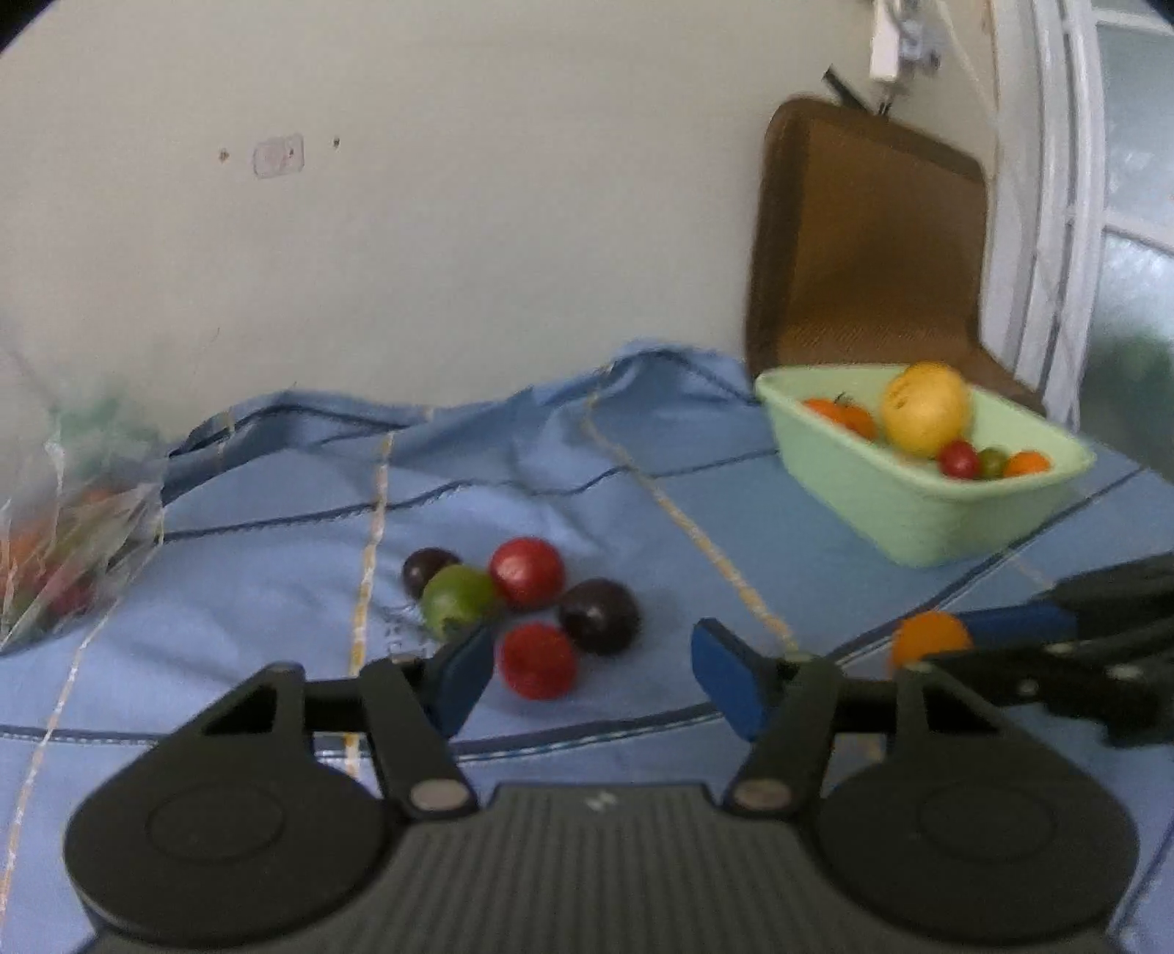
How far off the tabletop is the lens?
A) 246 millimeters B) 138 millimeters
B
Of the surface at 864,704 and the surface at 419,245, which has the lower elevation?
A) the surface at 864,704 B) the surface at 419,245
A
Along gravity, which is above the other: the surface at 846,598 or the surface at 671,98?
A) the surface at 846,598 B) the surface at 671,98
B
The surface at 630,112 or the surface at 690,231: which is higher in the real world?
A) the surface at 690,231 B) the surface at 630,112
B
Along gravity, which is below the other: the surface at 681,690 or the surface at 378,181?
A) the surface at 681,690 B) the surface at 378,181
A
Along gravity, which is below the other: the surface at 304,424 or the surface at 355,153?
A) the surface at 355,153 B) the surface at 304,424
B
